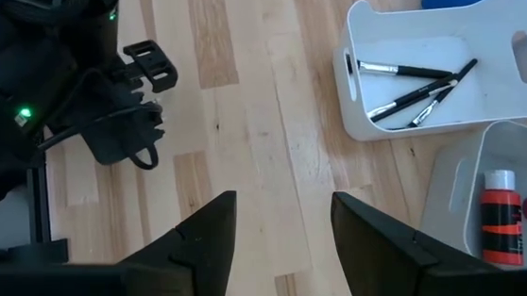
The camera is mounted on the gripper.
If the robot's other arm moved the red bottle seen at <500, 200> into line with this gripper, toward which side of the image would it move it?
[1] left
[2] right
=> 1
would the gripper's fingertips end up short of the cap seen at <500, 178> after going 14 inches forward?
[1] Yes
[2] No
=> 2
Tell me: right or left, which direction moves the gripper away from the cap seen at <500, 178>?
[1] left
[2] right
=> 1
